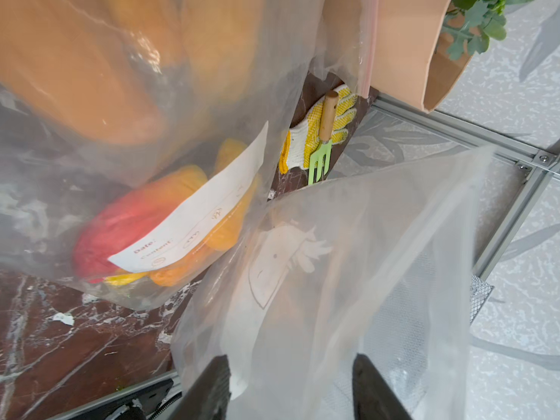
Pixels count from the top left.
How far is the fingertip position from the large orange mango near (38, 42) in cm? Round it. Digits only.

18

